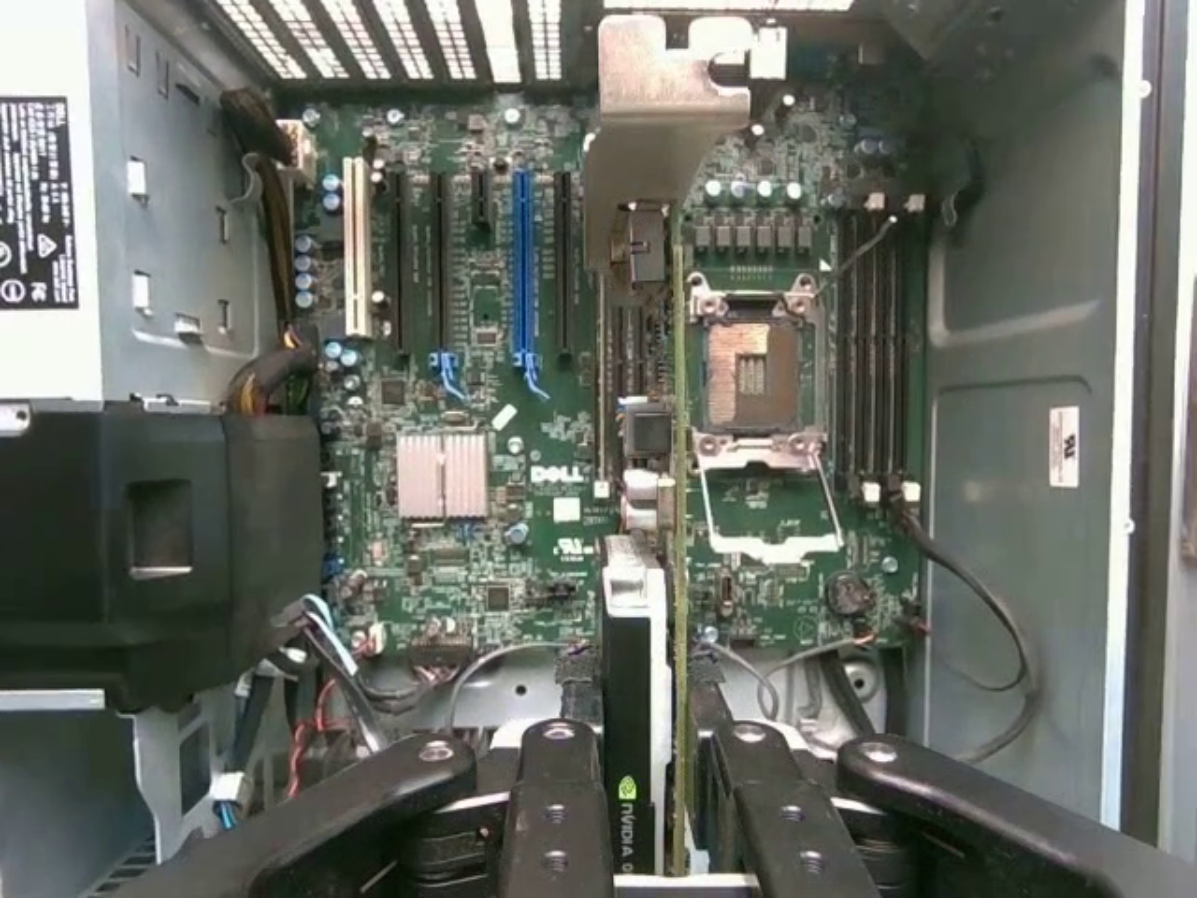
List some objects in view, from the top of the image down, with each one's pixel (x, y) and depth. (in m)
1. black cable: [247, 113]; 0.297 m
2. black cable: [268, 371]; 0.303 m
3. green motherboard: [475, 393]; 0.372 m
4. silver heatsink: [438, 476]; 0.368 m
5. black cable: [891, 661]; 0.398 m
6. black cable: [1029, 676]; 0.291 m
7. black cable: [842, 691]; 0.396 m
8. black cable: [302, 693]; 0.345 m
9. black cable: [393, 702]; 0.378 m
10. black cable: [361, 709]; 0.288 m
11. black cable: [249, 723]; 0.320 m

